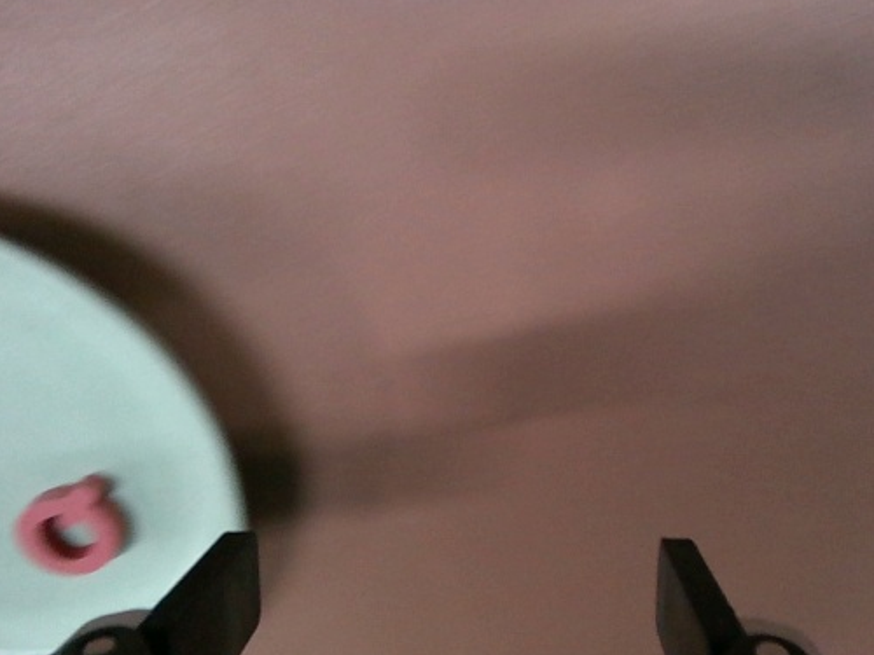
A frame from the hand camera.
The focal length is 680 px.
How far away is the mint green plate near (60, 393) from the hand's fingertips? -> Around 0.153 meters.
